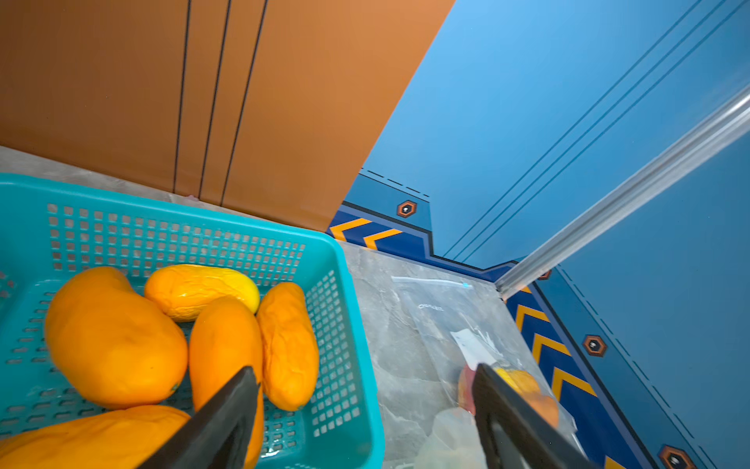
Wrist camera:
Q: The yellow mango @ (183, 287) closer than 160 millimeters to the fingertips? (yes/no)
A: no
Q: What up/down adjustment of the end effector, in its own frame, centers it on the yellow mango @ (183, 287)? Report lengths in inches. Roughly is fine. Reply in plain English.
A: The TCP, moving up or down in the end effector's frame to center on the yellow mango @ (183, 287), needs to go 4 inches down.
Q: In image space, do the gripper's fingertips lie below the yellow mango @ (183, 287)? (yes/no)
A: Yes.
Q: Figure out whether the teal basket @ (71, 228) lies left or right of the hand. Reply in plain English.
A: Horizontally, the teal basket @ (71, 228) is offset from the gripper to the left.
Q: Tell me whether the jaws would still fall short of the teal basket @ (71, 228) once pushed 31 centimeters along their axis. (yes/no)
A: no
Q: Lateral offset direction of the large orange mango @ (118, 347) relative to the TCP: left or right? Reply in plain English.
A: Relative to the gripper, the large orange mango @ (118, 347) is on the left.
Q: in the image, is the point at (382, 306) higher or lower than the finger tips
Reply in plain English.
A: In the image, the point at (382, 306) appears higher than the finger tips.
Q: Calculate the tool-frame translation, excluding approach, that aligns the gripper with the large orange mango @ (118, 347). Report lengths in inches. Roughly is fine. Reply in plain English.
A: To center the large orange mango @ (118, 347) on the tool axis, the gripper moves 8 inches left and 4 inches down.
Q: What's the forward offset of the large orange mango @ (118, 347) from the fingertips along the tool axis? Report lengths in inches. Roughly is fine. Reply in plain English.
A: The axial distance from the jaws to the large orange mango @ (118, 347) is 4 inches.
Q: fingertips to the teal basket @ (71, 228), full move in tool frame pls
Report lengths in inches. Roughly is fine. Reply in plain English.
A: Measured from the fingertips in the gripper's own frame, the teal basket @ (71, 228) lies 11 inches left, 1 inch down and 7 inches forward.
